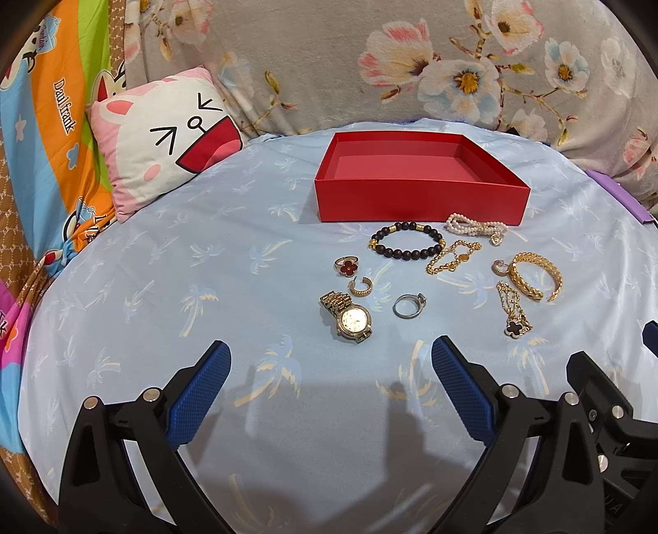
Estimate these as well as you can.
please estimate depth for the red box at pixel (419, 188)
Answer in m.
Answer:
Close to 0.231 m.
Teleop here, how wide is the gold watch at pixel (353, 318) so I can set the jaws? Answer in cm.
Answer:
It's about 2.0 cm across.
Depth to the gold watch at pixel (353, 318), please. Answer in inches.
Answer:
About 6.4 in from the camera.
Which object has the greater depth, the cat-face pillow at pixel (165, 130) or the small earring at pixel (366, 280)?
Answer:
That's the cat-face pillow.
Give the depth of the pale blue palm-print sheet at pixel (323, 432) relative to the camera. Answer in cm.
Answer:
I'd estimate 11.6 cm.
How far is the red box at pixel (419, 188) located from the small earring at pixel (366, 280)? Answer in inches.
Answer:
Somewhere around 4.4 in.
